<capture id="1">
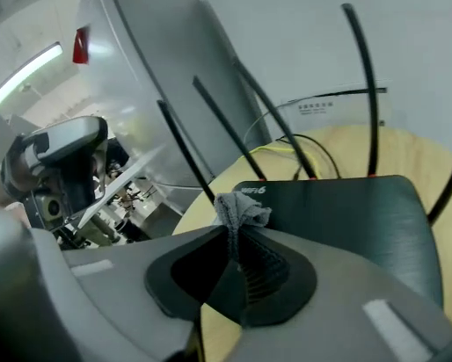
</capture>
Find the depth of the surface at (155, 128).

31.7cm

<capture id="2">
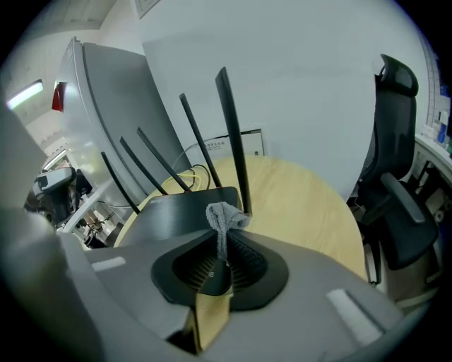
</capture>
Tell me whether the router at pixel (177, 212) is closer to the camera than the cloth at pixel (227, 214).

no

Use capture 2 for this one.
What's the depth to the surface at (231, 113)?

9.2cm

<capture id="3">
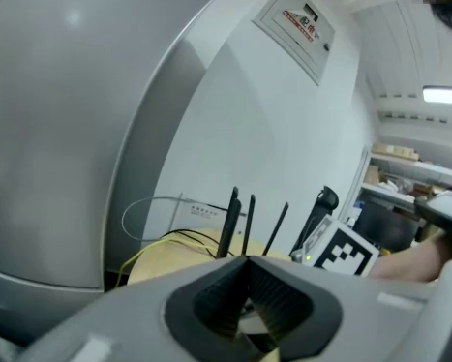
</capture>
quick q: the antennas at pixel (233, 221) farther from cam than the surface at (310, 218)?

no

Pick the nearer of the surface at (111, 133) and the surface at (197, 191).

the surface at (111, 133)

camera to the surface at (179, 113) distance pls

59.2cm

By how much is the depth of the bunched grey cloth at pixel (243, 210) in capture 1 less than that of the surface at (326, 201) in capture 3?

87.4cm

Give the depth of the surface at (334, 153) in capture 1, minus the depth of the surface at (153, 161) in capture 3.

-39.5cm

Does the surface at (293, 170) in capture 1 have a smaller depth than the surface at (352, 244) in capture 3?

no

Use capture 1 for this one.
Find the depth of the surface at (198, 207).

29.7cm

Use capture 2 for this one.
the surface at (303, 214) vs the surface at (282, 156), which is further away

the surface at (282, 156)

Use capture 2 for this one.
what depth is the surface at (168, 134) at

61.9cm

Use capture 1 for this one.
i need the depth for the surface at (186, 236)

8.8cm

